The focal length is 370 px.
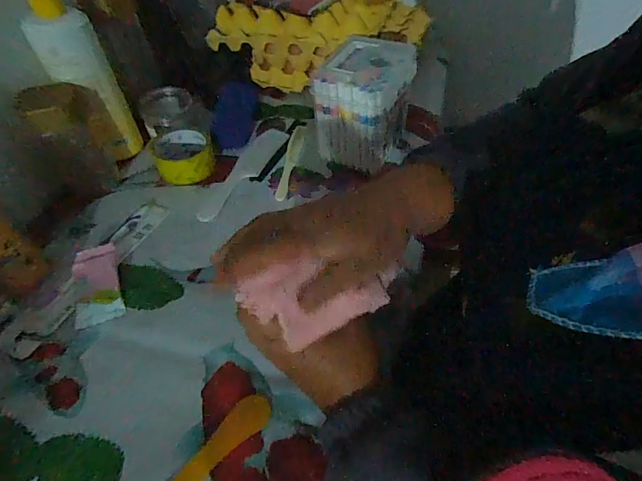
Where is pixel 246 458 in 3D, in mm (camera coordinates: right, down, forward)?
(-67, 200, 347)

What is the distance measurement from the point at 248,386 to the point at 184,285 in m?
0.158

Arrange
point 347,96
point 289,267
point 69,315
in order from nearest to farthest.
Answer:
point 289,267, point 69,315, point 347,96

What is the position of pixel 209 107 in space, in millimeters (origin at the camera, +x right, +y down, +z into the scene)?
(-201, -243, 696)

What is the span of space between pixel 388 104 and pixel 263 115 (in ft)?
0.948

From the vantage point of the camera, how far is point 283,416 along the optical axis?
36.6 centimetres

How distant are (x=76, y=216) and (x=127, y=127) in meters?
0.153

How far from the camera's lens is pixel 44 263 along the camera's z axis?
467mm

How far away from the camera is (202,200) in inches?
22.40

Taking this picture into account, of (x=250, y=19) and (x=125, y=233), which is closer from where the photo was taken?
(x=125, y=233)

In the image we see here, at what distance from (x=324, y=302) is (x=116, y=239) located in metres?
0.375

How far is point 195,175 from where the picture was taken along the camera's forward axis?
1.956ft

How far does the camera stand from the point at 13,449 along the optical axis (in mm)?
365

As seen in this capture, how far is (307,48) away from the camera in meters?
0.664

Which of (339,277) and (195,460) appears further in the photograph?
(195,460)

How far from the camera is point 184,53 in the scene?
2.284ft

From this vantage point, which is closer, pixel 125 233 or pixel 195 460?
pixel 195 460

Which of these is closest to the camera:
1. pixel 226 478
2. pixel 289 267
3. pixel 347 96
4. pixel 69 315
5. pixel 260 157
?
pixel 289 267

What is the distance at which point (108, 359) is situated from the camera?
0.422m

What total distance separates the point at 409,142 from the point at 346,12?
0.251 meters

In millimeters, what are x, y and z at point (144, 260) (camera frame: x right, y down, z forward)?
(-229, 26, 503)

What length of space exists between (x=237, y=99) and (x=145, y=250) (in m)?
0.360

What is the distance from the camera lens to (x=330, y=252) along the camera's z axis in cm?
27.7
